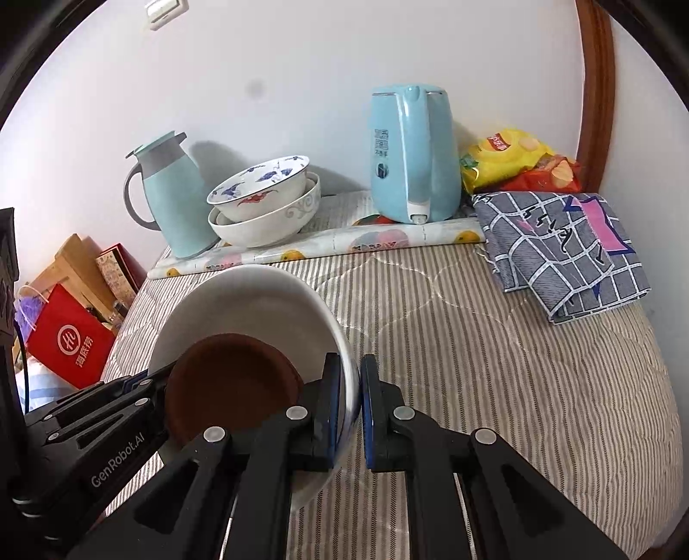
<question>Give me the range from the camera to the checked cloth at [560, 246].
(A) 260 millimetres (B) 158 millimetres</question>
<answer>(A) 260 millimetres</answer>
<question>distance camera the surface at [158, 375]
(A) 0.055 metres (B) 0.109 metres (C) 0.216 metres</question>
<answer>(B) 0.109 metres</answer>
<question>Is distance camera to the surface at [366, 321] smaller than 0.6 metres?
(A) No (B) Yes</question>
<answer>(B) Yes</answer>
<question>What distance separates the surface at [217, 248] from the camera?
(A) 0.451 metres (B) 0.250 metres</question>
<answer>(A) 0.451 metres</answer>
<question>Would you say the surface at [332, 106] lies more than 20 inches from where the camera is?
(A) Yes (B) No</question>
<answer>(B) No</answer>
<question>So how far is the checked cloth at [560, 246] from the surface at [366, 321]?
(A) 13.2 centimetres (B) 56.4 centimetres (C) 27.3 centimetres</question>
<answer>(C) 27.3 centimetres</answer>
